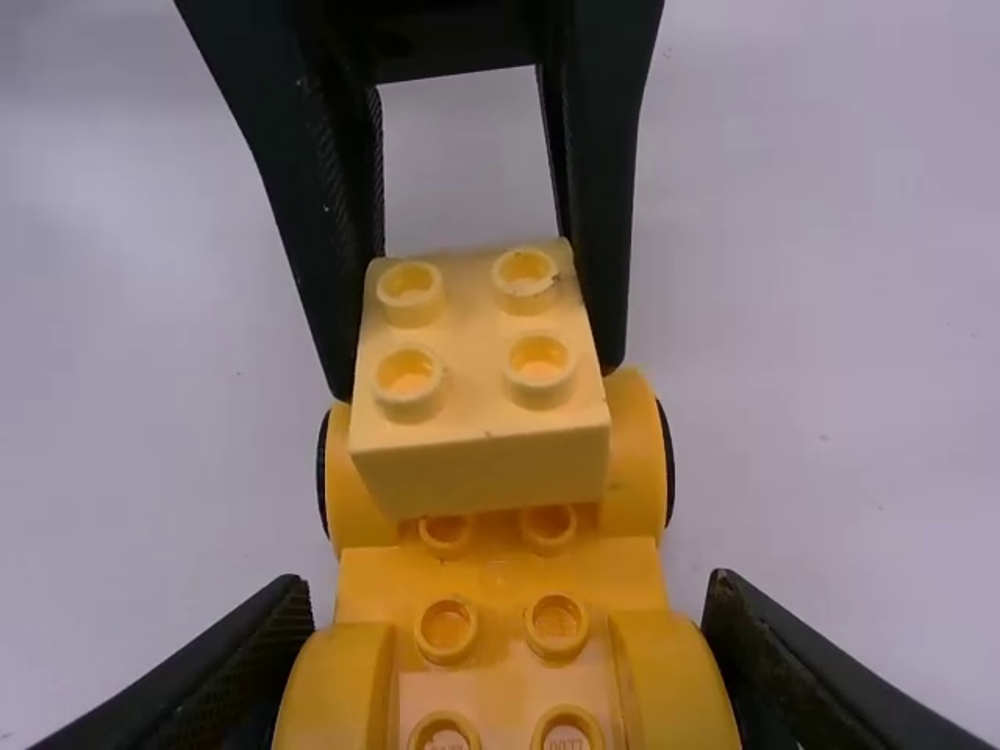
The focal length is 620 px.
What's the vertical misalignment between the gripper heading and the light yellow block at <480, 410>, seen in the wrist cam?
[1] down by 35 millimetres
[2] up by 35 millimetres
[2]
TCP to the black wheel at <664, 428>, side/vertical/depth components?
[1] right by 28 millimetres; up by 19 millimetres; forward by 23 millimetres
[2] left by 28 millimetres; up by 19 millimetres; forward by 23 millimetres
[1]
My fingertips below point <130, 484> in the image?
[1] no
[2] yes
[2]
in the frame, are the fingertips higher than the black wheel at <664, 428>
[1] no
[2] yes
[1]
